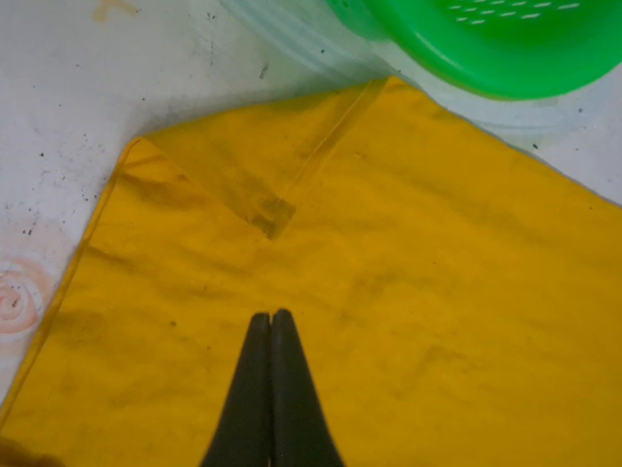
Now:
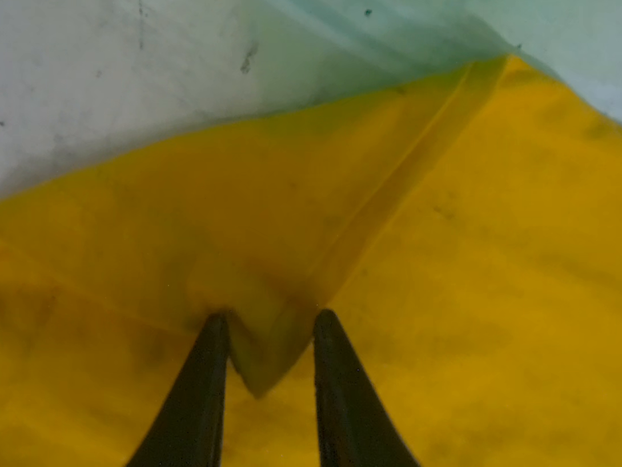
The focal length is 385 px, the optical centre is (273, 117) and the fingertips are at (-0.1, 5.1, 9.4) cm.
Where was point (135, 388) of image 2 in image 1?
[203, 237]
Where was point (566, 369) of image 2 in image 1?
[427, 243]
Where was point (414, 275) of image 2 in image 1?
[346, 186]
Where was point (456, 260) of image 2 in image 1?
[367, 179]
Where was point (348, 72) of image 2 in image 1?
[312, 81]
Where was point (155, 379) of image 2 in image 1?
[213, 232]
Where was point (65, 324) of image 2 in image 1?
[170, 200]
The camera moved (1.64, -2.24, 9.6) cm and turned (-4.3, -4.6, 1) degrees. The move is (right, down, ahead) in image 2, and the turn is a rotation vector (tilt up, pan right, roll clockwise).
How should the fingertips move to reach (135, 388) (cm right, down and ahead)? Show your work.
Match in image 1: (203, 237)
Lens distortion: small
With the camera's turn undone = (203, 237) rotated by (4.3, 4.6, -1) degrees = (237, 206)
Disparity in y = 206 - 388 = -182 px
Pixels from centre = 206 - 117 = 89 px
Depth = (focal length * move down - pixels from centre * move ahead) / disparity = (385 * (-2.24) - 89 * 9.6) / (-182) = (-862.4 - 854.4) / (-182) = -1716.8 / (-182) = 9.4 cm
Right of the camera ~ -3.4 cm
Down from the camera ~ 6.2 cm
Offset = (right, down, depth) - fingertips = (-3.4, 6.2, 9.4) - (-0.1, 5.1, 9.4) = (-3.3, 1.1, 0.0) cm
Between the fingers? maybe
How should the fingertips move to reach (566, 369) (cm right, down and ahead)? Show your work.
Match in image 1: (427, 243)
Lens distortion: small
With the camera's turn undone = (427, 243) rotated by (4.3, 4.6, -1) degrees = (462, 213)
Disparity in y = 213 - 369 = -156 px
Pixels from centre = 213 - 117 = 96 px
Depth = (focal length * move down - pixels from centre * move ahead) / disparity = (385 * (-2.24) - 96 * 9.6) / (-156) = (-862.4 - 921.6) / (-156) = -1784 / (-156) = 11.4 cm
Right of the camera ~ 8.7 cm
Down from the camera ~ 7.0 cm
Offset = (right, down, depth) - fingertips = (8.7, 7.0, 11.4) - (-0.1, 5.1, 9.4) = (8.8, 1.9, 2.0) cm
Between the fingers? no
